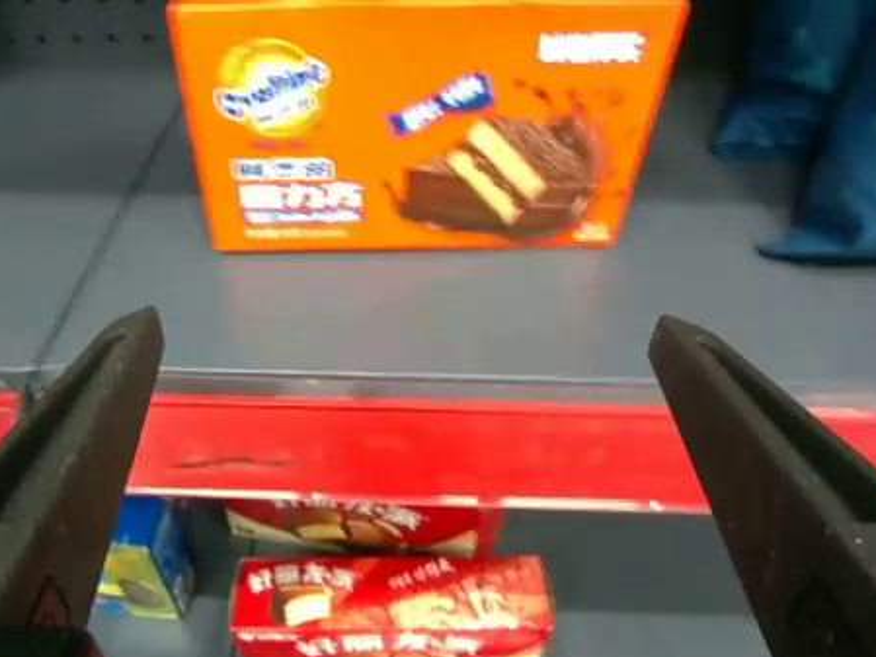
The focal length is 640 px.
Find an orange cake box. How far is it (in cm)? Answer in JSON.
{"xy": [426, 119], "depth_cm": 23.7}
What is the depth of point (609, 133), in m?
0.240
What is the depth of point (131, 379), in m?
0.106
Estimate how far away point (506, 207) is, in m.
0.260
